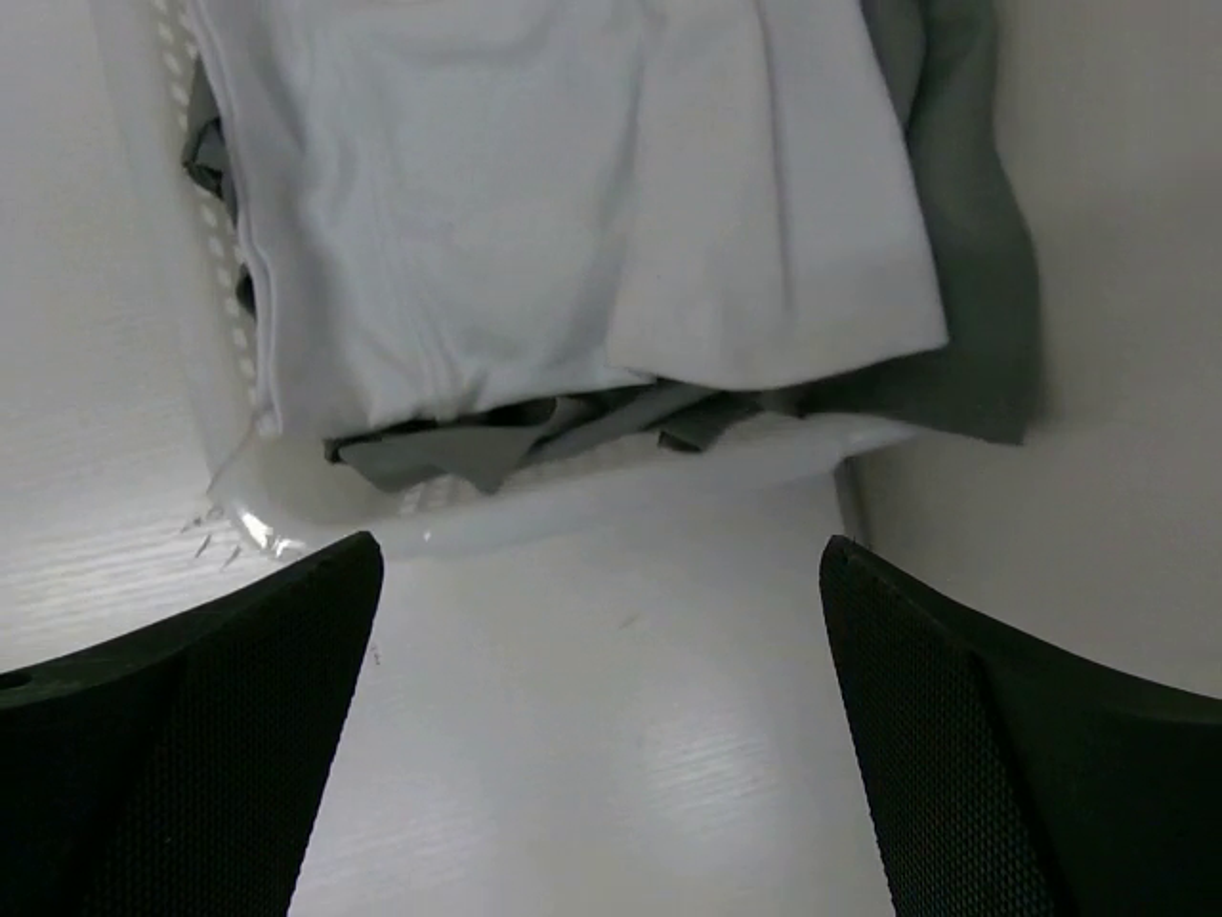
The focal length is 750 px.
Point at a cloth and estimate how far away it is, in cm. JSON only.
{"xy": [707, 314], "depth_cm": 23.6}
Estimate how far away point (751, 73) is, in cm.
23.2
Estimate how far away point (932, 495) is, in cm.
32.9
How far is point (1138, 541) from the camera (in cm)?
21.9
